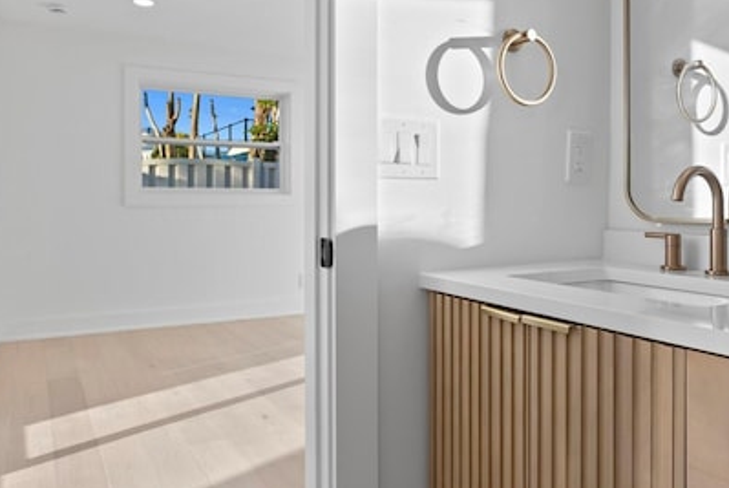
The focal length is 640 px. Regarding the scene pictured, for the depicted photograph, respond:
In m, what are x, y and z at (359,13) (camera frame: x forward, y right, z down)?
(1.24, -0.01, -0.45)

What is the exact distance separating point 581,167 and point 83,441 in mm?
2302

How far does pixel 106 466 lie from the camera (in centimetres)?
245

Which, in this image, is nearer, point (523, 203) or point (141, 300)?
point (523, 203)

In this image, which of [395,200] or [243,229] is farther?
[243,229]

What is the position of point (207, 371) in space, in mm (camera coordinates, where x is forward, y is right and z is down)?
(3790, -911, 744)

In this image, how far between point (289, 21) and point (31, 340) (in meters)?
2.87

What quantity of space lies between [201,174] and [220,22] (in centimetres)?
133

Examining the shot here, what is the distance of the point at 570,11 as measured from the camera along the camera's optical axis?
1512mm

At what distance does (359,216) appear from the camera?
49.8 inches

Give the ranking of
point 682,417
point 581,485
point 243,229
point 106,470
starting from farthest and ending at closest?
1. point 243,229
2. point 106,470
3. point 581,485
4. point 682,417

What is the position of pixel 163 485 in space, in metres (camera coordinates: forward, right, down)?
(2.29, -0.70, 0.84)

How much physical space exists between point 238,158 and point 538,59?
14.2 feet

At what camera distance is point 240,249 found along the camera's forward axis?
5.39 meters

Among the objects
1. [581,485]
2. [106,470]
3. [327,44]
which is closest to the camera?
[581,485]

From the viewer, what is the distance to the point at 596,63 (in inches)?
61.2

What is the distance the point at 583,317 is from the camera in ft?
3.11

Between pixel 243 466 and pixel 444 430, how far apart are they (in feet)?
4.46

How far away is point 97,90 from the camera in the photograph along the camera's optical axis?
483 centimetres

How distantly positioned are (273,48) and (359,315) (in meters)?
4.38

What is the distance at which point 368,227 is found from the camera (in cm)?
127

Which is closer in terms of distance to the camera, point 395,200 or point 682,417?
point 682,417

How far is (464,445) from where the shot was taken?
4.06 feet
